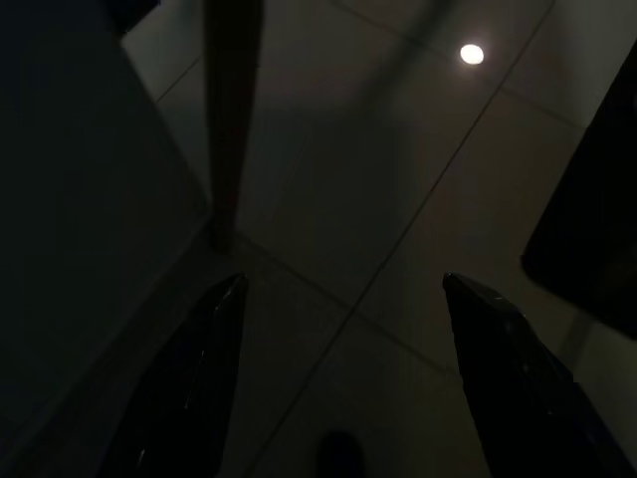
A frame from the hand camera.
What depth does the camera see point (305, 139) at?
About 82.0 centimeters.
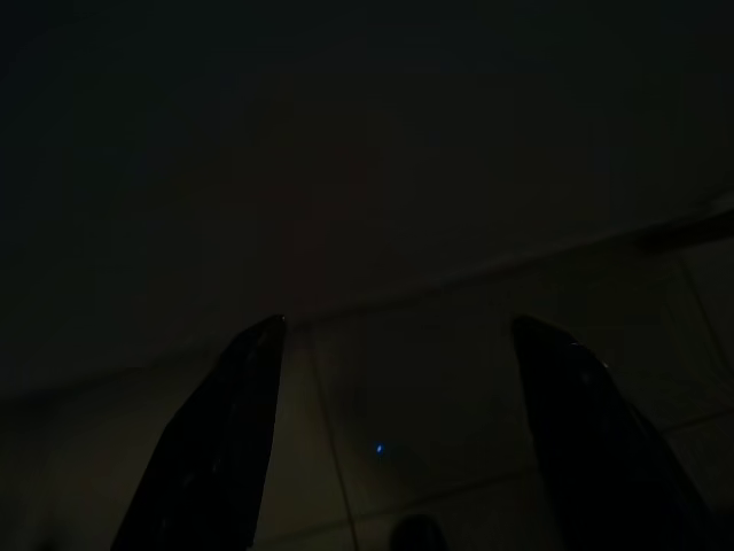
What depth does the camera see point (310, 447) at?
About 65.4 centimeters.
